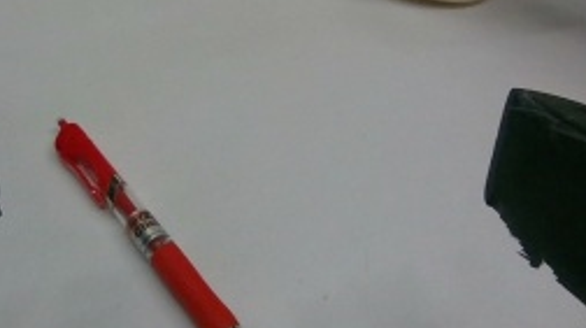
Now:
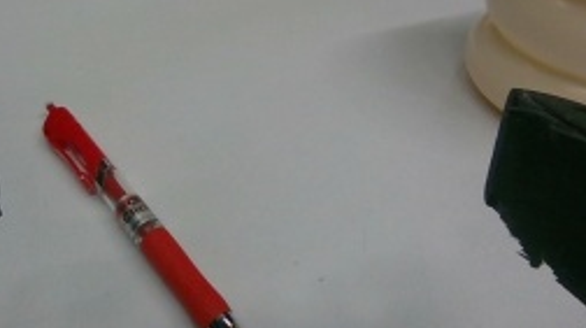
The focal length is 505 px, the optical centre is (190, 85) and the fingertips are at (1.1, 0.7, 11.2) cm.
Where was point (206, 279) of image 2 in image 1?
[215, 294]
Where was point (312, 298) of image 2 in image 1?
[317, 316]
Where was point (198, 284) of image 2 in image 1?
[207, 299]
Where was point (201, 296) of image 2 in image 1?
[210, 310]
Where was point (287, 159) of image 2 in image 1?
[291, 178]
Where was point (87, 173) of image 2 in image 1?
[98, 188]
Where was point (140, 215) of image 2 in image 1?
[151, 229]
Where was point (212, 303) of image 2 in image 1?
[221, 317]
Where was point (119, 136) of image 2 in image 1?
[127, 150]
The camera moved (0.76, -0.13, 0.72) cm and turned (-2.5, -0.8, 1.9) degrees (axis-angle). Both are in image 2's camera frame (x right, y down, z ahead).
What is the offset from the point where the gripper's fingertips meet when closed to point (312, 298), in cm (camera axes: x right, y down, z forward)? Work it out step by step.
Match in image 1: (317, 316)
Lens distortion: small
Corrected for the turn = (317, 316) rotated by (2.5, 0.8, -1.9) degrees = (329, 286)
Parallax in x = 329 - 312 = 17 px
Pixels from centre = 329 - 190 = 139 px
Depth = (focal length * move right - pixels from centre * move ahead) / parallax = (505 * 0.76 - 139 * 0.72) / 17 = (383.8 - 100.08) / 17 = 283.72 / 17 = 16.7 cm
Right of the camera = (x - centre x) * depth / focal length = (312 - 190) * 16.7 / 505 = 4.0 cm
Down from the camera = (y - centre y) * depth / focal length = (298 - 85) * 16.7 / 505 = 7.0 cm
From the fingertips = (right, down, depth) - fingertips = (4.0, 7.0, 16.7) - (1.1, 0.7, 11.2) = (2.9, 6.3, 5.5) cm
Between the fingers? no
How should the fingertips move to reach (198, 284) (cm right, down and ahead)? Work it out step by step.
Match in image 1: (207, 299)
Lens distortion: small
Corrected for the turn = (207, 299) rotated by (2.5, 0.8, -1.9) degrees = (220, 273)
Parallax in x = 220 - 198 = 22 px
Pixels from centre = 220 - 190 = 30 px
Depth = (focal length * move right - pixels from centre * move ahead) / parallax = (505 * 0.76 - 30 * 0.72) / 22 = (383.8 - 21.6) / 22 = 362.2 / 22 = 16.5 cm
Right of the camera = (x - centre x) * depth / focal length = (198 - 190) * 16.5 / 505 = 0.3 cm
Down from the camera = (y - centre y) * depth / focal length = (284 - 85) * 16.5 / 505 = 6.5 cm
From the fingertips = (right, down, depth) - fingertips = (0.3, 6.5, 16.5) - (1.1, 0.7, 11.2) = (-0.8, 5.8, 5.3) cm
Between the fingers? no
